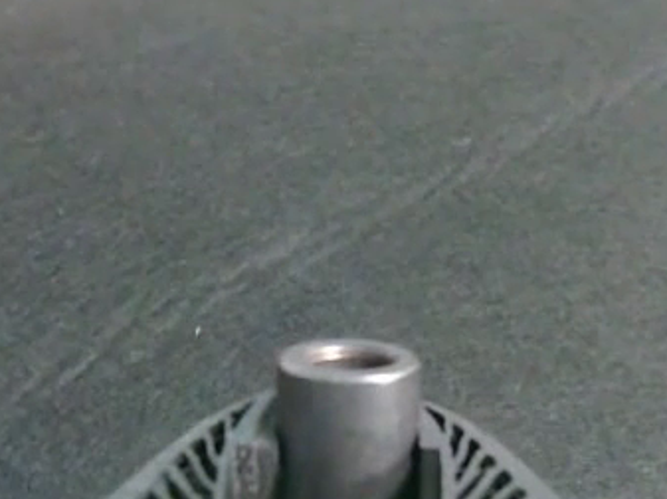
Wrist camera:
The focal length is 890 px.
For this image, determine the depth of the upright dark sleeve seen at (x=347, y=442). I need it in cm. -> Approximately 11.5 cm.
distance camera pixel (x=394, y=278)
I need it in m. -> I'd estimate 0.294 m.
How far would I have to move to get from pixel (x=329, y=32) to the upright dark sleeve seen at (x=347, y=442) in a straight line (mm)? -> That's roughly 302 mm.
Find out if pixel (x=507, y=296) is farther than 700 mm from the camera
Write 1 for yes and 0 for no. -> 0
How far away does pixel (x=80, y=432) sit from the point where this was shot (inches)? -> 9.7 in, roughly.
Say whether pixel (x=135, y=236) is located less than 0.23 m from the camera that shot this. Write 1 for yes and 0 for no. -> 0
